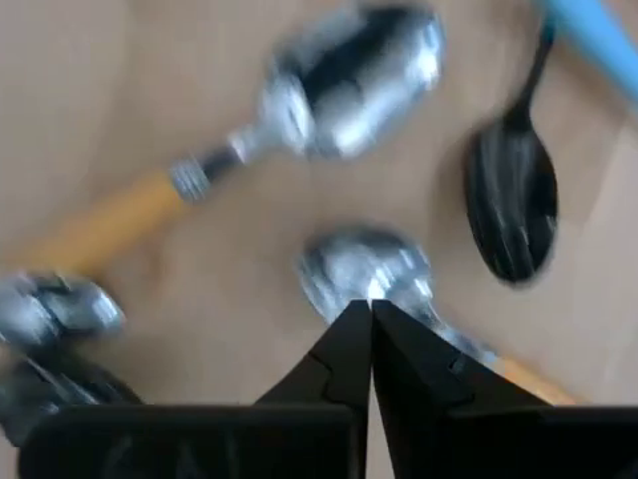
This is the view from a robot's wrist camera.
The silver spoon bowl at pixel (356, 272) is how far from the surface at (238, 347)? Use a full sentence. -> The real-world distance between the surface at (238, 347) and the silver spoon bowl at pixel (356, 272) is approximately 54 millimeters.
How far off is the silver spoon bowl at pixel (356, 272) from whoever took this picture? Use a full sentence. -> In camera coordinates, the silver spoon bowl at pixel (356, 272) has a depth of 139 millimeters.
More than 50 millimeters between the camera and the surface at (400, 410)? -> Yes
